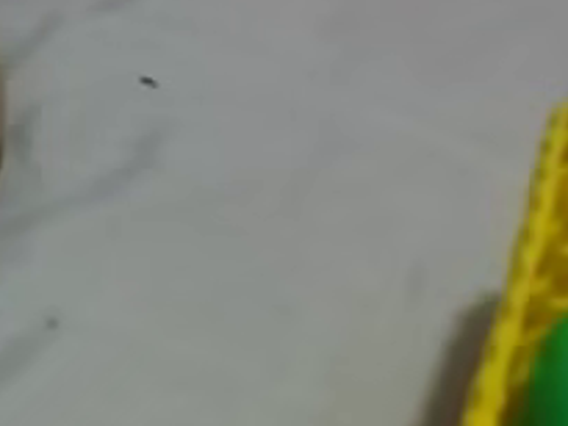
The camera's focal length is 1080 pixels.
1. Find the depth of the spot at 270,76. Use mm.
Approximately 487 mm.
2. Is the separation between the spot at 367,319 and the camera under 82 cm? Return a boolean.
True
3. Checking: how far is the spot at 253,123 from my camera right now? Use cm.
45.7 cm.
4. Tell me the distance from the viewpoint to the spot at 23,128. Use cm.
Maybe 42.6 cm.
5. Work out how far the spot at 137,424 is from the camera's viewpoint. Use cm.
32.8 cm, roughly.
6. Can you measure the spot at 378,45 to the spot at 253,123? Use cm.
10.0 cm
